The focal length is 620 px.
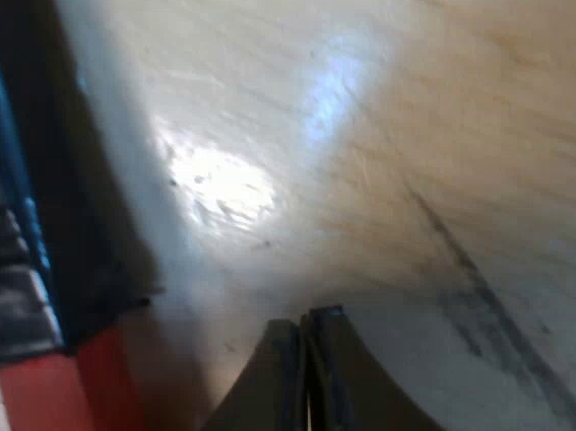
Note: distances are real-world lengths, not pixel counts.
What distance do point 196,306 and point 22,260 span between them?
0.120 feet

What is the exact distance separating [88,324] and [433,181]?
0.067 metres

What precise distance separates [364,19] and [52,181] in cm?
6.1

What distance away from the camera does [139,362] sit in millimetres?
137

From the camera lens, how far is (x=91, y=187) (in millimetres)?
129

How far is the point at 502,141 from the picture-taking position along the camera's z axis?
0.355 ft

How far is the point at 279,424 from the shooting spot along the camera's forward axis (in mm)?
75

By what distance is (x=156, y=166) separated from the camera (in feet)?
0.408

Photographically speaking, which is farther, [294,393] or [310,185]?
[310,185]

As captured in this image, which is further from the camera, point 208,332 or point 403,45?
point 208,332

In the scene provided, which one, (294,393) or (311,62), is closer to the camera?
(294,393)

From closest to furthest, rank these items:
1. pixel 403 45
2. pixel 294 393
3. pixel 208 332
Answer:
pixel 294 393
pixel 403 45
pixel 208 332

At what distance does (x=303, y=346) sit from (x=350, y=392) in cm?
2.4

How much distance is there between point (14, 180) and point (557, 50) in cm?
9.2

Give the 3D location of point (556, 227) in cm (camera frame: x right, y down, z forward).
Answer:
(4.7, 0.2, 11.0)

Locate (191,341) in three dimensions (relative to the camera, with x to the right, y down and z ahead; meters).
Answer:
(-0.021, 0.027, 0.132)

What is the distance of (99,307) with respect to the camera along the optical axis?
0.378 ft

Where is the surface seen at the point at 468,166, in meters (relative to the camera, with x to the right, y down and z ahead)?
(0.032, -0.009, 0.111)

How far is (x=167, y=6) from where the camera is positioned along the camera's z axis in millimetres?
116

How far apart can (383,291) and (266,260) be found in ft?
0.078

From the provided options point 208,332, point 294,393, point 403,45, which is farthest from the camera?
point 208,332

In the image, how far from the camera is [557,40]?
4.03 inches

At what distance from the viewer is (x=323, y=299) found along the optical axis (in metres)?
0.123
